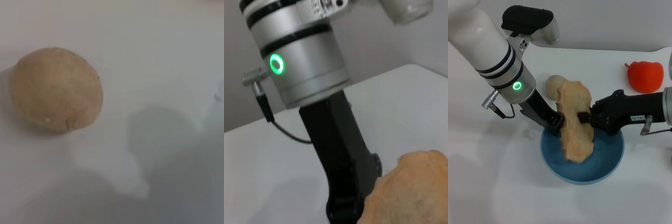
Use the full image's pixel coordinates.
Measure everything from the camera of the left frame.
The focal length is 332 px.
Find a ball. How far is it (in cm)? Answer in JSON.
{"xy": [57, 89], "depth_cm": 21.5}
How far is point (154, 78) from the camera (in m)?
0.29
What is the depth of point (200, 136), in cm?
28.8
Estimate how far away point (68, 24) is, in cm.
27.8
